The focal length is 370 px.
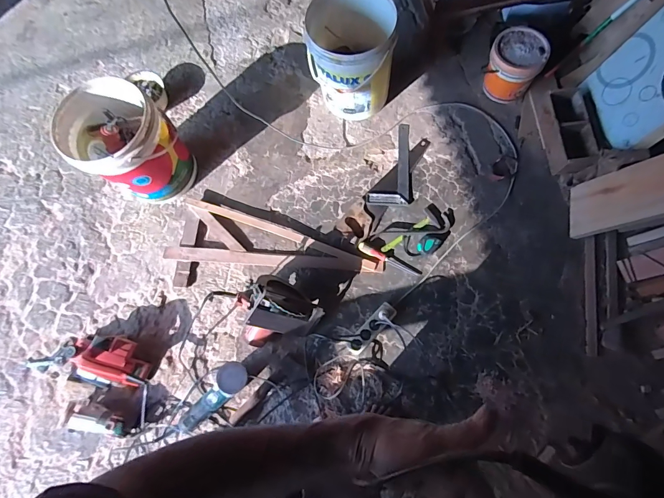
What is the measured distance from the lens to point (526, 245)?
4.231ft

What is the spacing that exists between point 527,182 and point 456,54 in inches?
25.54

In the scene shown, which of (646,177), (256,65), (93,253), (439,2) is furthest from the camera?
(256,65)

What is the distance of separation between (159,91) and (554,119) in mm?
1546

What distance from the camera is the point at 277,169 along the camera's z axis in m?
1.492

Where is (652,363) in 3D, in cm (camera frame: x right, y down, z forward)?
(102.8, 36.6, 113.4)

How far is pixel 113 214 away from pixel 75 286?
300 mm

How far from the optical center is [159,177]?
131.7 centimetres

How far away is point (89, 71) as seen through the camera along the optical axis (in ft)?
5.625

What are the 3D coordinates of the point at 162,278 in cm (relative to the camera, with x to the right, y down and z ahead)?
(-61.8, 10.9, 141.1)

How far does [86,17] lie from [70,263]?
1.211m

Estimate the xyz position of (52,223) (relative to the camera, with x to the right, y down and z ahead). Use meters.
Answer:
(-1.077, -0.100, 1.511)

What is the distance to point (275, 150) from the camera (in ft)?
4.949

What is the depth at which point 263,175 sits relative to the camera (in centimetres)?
148.5

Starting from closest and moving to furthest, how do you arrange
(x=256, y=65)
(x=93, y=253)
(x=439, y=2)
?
(x=439, y=2) → (x=93, y=253) → (x=256, y=65)

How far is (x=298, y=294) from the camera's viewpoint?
1.327 meters

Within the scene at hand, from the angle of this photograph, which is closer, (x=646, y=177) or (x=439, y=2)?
(x=646, y=177)

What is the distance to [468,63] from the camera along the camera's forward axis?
1540 millimetres

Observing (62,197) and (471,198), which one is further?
(62,197)

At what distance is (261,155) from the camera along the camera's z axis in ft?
4.955

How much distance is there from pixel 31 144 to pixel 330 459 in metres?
1.902

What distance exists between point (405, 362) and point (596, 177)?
921mm

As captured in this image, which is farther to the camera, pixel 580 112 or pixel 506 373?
pixel 580 112
